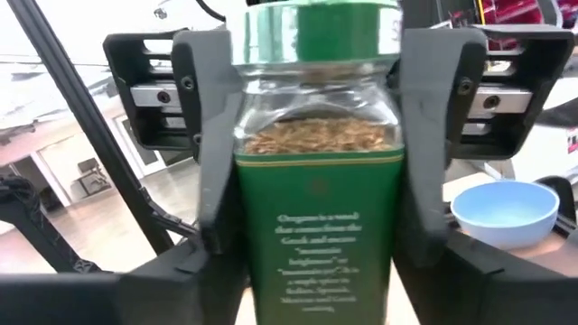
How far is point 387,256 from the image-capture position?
8.0 centimetres

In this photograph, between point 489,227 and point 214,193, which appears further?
point 489,227

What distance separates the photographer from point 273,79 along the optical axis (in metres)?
0.069

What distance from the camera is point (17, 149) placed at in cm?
410.4

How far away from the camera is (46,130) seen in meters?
4.178

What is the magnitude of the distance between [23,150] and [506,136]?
18.358 ft

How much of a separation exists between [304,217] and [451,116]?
0.262ft

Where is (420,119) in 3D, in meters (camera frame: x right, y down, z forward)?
(0.035, -0.012, 0.079)

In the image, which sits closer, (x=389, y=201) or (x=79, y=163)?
(x=389, y=201)

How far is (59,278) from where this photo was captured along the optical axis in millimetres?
35

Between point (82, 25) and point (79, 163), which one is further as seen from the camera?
point (79, 163)

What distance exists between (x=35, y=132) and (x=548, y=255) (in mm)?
5517

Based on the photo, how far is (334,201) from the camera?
2.82 inches

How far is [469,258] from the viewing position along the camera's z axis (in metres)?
0.064

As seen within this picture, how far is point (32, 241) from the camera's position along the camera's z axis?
0.626 metres

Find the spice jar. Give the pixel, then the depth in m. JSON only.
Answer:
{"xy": [314, 181], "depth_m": 0.070}

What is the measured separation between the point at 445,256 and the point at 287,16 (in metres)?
0.066

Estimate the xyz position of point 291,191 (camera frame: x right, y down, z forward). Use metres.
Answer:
(0.000, 0.007, 0.071)
